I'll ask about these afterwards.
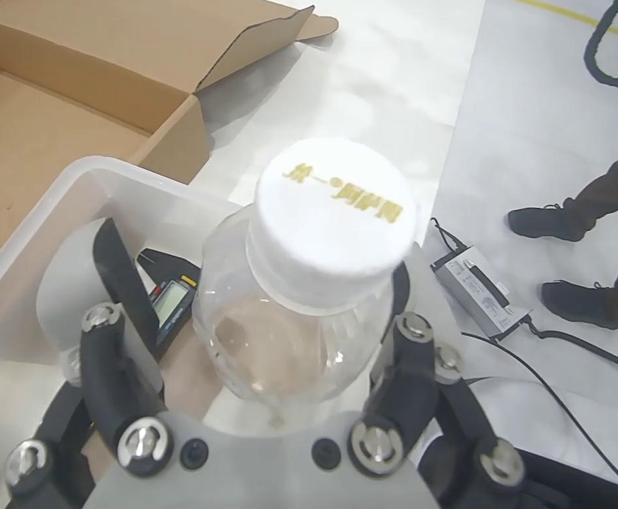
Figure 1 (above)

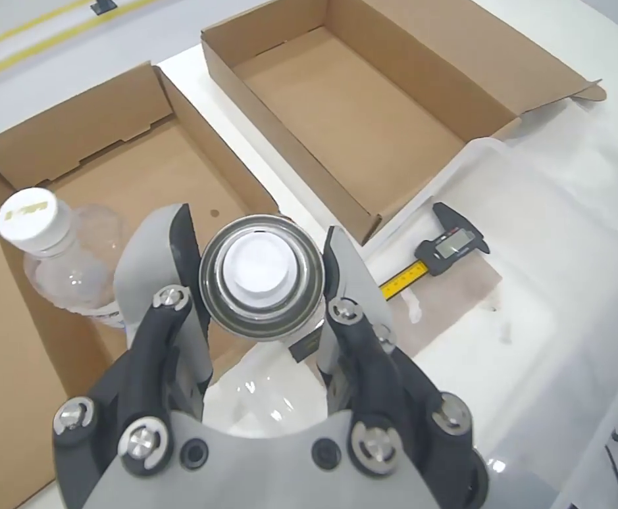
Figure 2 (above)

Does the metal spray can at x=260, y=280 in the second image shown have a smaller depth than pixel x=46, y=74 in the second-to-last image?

yep

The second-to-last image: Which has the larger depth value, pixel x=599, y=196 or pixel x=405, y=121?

pixel x=599, y=196

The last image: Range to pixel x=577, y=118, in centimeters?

approx. 45.8 cm

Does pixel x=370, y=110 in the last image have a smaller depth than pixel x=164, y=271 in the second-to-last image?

nope

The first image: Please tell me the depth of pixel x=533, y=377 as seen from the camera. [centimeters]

approx. 95.2 cm

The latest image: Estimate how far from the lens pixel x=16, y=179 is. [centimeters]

approx. 28.9 cm

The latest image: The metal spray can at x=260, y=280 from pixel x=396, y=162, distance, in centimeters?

approx. 33.1 cm

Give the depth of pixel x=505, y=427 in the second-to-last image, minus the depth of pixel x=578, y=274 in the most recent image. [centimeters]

24.5 cm

